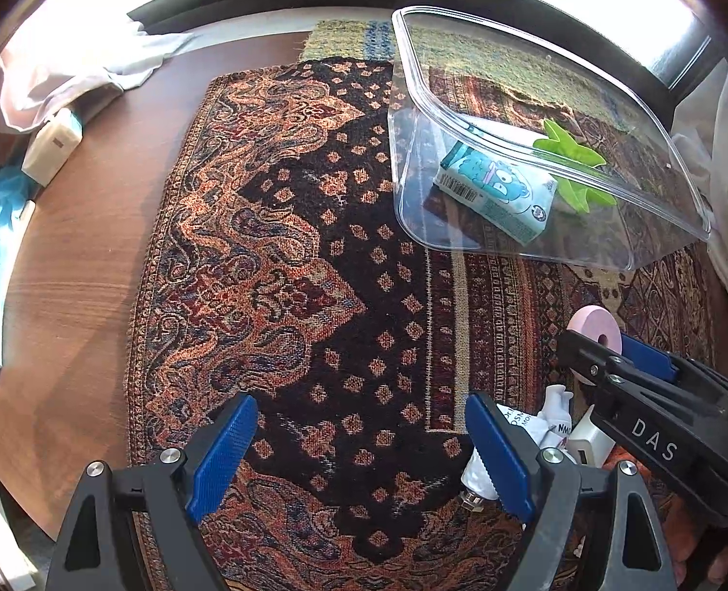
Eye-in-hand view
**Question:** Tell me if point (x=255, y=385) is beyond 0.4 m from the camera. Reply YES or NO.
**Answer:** NO

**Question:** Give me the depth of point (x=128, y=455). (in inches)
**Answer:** 6 in

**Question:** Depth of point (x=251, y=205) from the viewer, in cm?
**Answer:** 20 cm

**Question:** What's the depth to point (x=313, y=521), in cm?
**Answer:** 14 cm

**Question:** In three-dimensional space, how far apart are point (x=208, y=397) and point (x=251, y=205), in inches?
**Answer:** 5 in

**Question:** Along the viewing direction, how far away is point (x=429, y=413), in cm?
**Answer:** 16 cm

